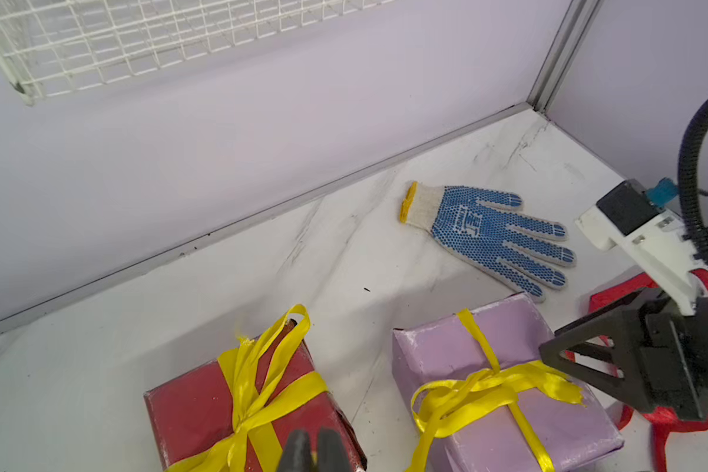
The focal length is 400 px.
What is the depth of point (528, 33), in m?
0.617
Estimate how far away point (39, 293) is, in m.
0.470
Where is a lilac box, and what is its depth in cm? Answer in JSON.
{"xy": [484, 465], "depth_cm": 29.9}
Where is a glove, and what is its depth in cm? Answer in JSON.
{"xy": [468, 218], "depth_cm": 53.6}
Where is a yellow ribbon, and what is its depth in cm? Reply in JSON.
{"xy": [456, 402], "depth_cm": 31.9}
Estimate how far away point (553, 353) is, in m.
0.330
